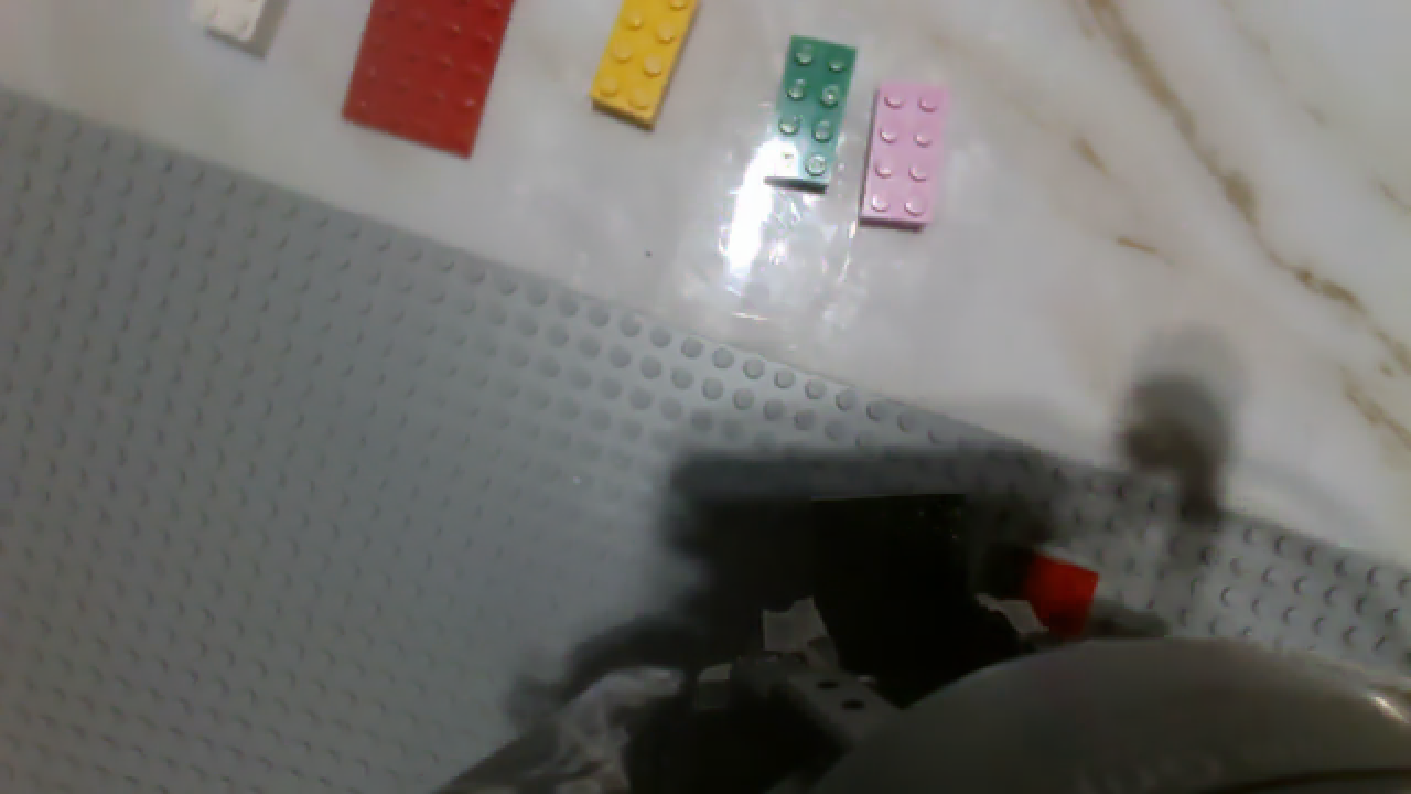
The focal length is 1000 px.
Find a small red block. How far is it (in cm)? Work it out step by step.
Location: (1061, 585)
Edge pixels: (1024, 586), (1089, 608)
Apparent size = √((1089 - 1024)² + (608 - 586)²) = 69 px
Physical size ≈ 1.5 cm
Distance = focal length · physical size / apparent size = 1000 · 1.5 / 69 = 21.7 cm
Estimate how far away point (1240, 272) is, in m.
0.242
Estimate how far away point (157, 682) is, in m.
0.256
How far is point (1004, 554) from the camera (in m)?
0.246
